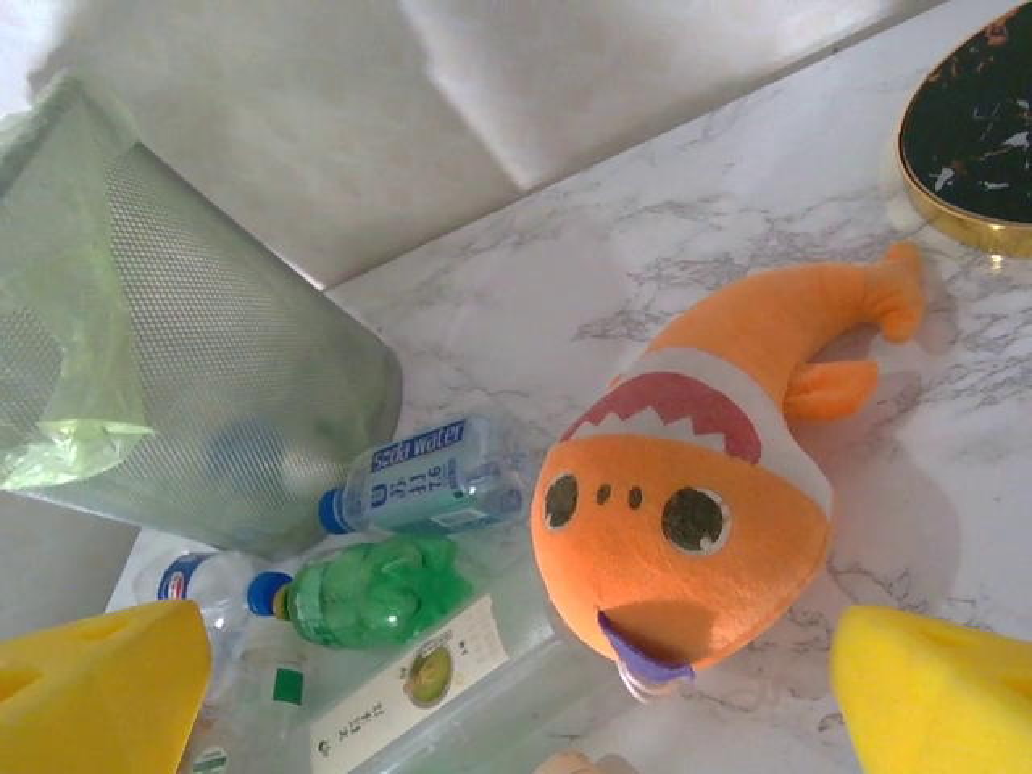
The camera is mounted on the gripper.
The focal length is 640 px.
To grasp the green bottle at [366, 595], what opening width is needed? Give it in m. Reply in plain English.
A gripper closing on the green bottle at [366, 595] needs an opening of about 0.057 m.
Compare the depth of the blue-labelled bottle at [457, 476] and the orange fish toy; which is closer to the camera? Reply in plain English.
Of the blue-labelled bottle at [457, 476] and the orange fish toy, the lower depth value goes to the orange fish toy.
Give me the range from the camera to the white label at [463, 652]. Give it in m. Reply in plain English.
From the look of it, the white label at [463, 652] is 0.283 m from the camera.
